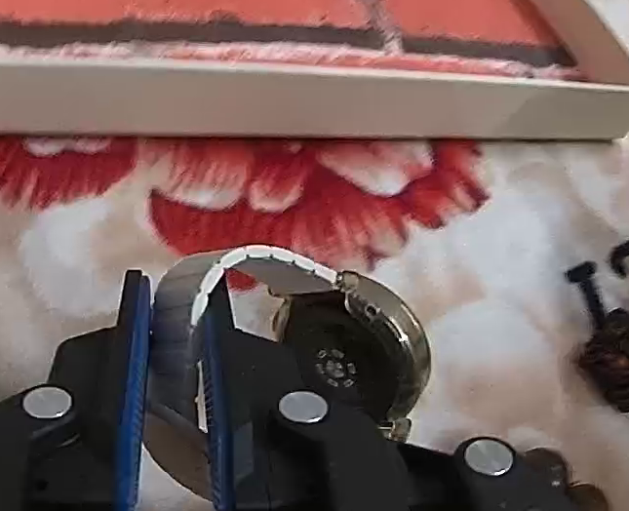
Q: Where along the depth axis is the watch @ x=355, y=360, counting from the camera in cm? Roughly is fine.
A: About 15 cm
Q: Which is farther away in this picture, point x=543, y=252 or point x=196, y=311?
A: Point x=543, y=252
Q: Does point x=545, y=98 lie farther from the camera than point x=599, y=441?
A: Yes
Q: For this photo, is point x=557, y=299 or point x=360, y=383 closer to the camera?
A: Point x=360, y=383
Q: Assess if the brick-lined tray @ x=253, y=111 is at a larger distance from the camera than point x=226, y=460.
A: Yes
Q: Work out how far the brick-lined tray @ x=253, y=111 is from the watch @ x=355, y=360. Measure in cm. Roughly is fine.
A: About 10 cm
